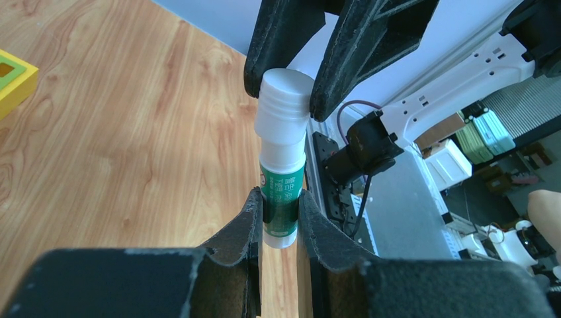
So how much further back is pixel (516,138) than pixel (225,171), then? Measure in millimetres.
by 3518 mm
Now find how far pixel (516,138) is from pixel (243,104). Measure in millimetres.
I'd say 4727 mm.
What is the depth value of pixel (122,206)? Measure in millimetres.
It's roughly 285 mm from the lens.
Let me know the depth of pixel (190,153). Measure in millimetres.
375 mm from the camera.
Say the depth of pixel (32,164). Measure in millimetres.
255 mm.
